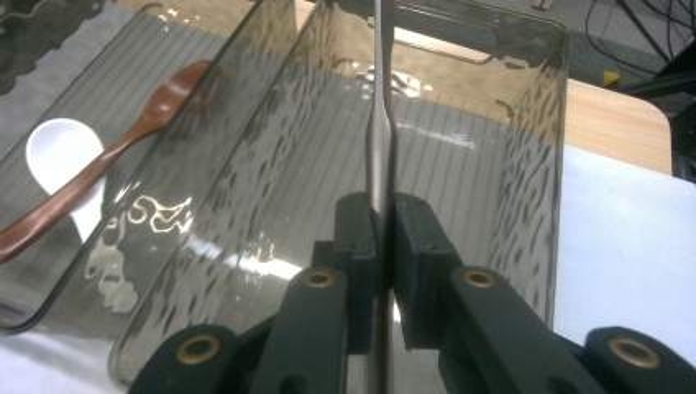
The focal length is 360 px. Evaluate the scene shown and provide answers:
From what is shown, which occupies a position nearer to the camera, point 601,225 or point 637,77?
point 601,225

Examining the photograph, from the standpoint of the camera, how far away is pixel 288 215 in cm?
23.7

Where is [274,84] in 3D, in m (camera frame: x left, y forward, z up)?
(0.039, 0.194, 0.061)

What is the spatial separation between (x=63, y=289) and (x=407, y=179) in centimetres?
19.8

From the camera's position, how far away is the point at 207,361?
0.173ft

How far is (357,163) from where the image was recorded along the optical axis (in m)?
0.26

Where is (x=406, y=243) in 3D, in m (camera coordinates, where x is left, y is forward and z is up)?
(-0.013, 0.082, -0.011)

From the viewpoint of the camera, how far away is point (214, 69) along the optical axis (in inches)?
7.57

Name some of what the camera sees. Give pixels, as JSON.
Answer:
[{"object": "thin metal utensil", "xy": [380, 115]}]

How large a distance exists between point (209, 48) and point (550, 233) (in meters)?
0.29

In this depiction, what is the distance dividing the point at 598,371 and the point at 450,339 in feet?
0.08

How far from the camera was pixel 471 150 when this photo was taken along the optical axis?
26.7cm

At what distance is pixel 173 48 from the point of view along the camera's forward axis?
0.30 m

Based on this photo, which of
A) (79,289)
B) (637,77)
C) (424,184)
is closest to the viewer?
(79,289)

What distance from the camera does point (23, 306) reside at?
20.5 centimetres

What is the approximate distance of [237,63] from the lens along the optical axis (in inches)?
8.44

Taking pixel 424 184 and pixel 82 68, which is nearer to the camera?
pixel 424 184

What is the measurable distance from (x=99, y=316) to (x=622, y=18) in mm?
1731
